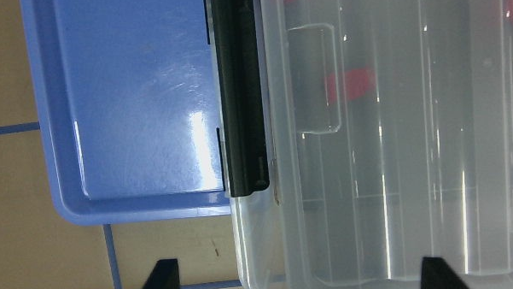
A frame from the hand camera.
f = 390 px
Question: Determine if the end effector, advanced 35cm along its pointing direction, would still be short of the latch. True or false?
Answer: False.

Question: For the tool to point directly at the latch, does it move up or down in the camera picture?
Answer: up

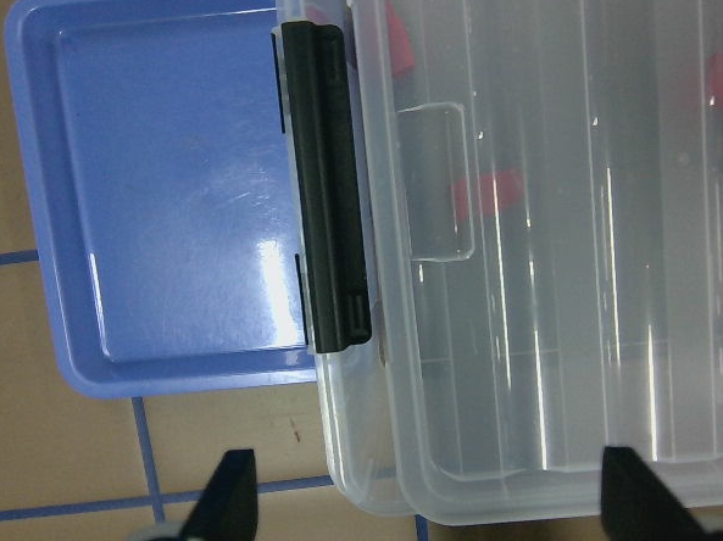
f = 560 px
Question: Determine if the end effector, advanced 11cm along its pointing direction, would still be short of the latch. True or false?
Answer: True.

Question: For the tool to point directly at the latch, does it move up or down in the camera picture?
Answer: up

